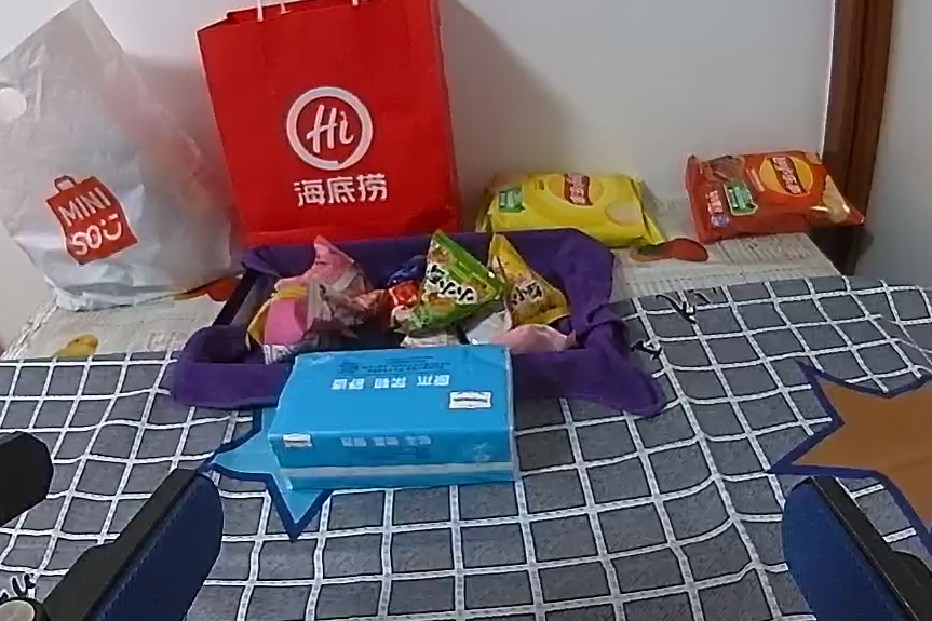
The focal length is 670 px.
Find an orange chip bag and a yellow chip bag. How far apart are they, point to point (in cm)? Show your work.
Orange chip bag: pixel (769, 192), depth ≈ 69.6 cm
Yellow chip bag: pixel (600, 207), depth ≈ 69.2 cm
Difference across the image ≈ 19.5 cm
Depth difference = 69.6 - 69.2 = 0.4 cm
Straight-line distance = sqrt(difference across the image^2 + depth difference^2) = sqrt(19.5^2 + 0.4^2) = 19.5 cm
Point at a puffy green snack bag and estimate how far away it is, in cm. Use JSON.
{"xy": [457, 285], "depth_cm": 51.7}
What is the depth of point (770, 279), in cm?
60.9
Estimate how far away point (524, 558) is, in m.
0.371
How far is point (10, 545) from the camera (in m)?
0.361
